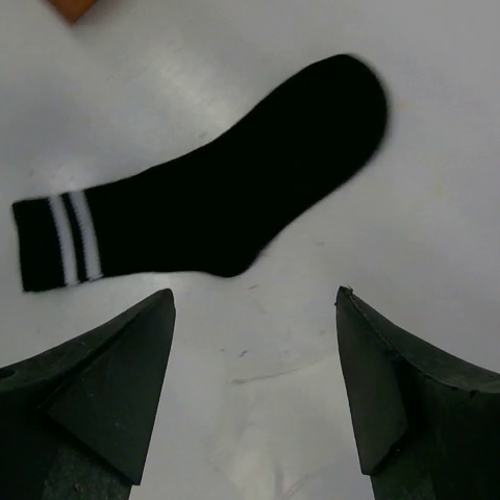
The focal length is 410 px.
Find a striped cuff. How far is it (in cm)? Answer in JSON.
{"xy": [58, 255], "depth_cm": 32.7}
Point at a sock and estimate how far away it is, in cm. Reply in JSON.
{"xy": [202, 210], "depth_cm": 31.5}
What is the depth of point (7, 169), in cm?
33.1
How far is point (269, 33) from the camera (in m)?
0.32
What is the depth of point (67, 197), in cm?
32.6
